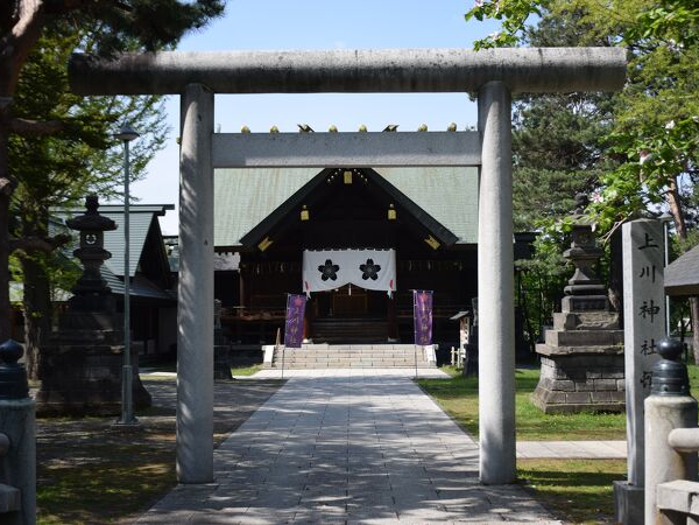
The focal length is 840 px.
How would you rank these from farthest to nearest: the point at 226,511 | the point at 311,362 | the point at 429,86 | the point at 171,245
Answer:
the point at 171,245 > the point at 311,362 > the point at 429,86 > the point at 226,511

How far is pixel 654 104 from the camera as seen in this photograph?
20422 millimetres

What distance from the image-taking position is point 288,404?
16953 mm

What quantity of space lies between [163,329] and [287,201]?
361 inches

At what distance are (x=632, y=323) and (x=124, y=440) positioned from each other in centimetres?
779

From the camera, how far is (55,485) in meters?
8.43

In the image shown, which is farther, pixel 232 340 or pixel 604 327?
pixel 232 340

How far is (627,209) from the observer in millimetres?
8336

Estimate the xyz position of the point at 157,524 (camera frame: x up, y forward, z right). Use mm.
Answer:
(-2082, 6687, -1525)

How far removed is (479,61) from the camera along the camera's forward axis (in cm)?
827

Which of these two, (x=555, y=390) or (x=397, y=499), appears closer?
(x=397, y=499)

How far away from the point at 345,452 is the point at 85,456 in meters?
3.22

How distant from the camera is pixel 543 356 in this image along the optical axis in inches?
610

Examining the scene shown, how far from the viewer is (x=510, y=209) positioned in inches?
322

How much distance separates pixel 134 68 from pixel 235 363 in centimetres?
2230

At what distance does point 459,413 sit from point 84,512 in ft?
28.4

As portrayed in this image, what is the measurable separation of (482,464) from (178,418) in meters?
3.00

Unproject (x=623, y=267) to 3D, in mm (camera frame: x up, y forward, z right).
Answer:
(-43, 6969, 2276)

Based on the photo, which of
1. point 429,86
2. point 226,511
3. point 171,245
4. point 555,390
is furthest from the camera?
point 171,245

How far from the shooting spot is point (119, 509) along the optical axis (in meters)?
7.42

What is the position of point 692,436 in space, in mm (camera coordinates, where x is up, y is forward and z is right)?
(-1081, 5215, 2130)

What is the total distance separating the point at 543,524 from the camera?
21.4 ft

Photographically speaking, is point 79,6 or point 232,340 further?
point 232,340
